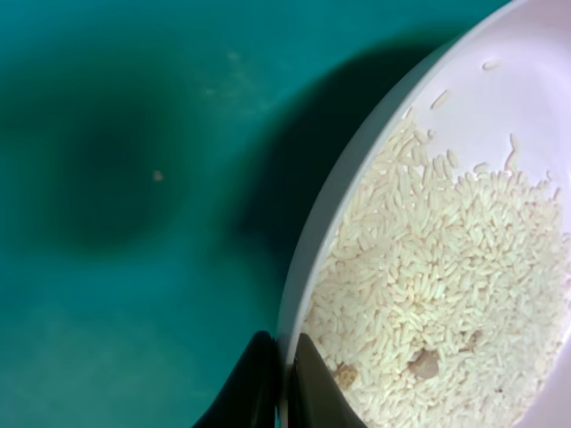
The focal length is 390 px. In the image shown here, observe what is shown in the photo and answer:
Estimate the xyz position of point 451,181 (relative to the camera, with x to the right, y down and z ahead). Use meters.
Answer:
(0.049, -0.010, 0.114)

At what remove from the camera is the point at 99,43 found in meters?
0.109

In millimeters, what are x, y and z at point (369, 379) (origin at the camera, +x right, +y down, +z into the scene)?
(25, 50, 116)

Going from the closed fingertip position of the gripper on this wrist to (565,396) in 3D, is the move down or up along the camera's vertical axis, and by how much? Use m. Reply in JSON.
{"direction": "down", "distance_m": 0.039}

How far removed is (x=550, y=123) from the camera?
4.92 inches

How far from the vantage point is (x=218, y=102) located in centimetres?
12.3

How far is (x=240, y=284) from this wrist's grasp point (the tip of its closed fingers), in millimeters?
46

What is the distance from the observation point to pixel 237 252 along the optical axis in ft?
0.442

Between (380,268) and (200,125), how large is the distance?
0.231 ft

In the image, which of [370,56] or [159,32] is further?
[370,56]

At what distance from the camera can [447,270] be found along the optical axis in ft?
0.399

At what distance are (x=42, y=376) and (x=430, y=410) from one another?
128 mm

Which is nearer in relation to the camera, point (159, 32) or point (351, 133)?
point (159, 32)

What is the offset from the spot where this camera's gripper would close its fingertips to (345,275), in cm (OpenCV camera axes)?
(1.7, -1.8, 0.7)

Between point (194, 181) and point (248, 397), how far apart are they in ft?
0.256

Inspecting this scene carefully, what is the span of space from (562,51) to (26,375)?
0.189 meters

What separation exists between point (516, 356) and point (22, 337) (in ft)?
0.565

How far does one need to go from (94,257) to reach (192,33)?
7.6 cm

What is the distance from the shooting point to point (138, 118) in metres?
0.116

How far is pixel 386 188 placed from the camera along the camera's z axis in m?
0.103

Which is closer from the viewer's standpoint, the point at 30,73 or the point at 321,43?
the point at 30,73

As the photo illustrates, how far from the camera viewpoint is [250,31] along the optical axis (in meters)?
0.123

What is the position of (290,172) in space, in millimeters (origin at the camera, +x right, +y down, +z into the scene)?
(2, -14, 136)

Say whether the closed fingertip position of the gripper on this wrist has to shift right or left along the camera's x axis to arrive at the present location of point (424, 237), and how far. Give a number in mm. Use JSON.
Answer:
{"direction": "right", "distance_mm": 42}

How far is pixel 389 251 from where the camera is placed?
108 millimetres
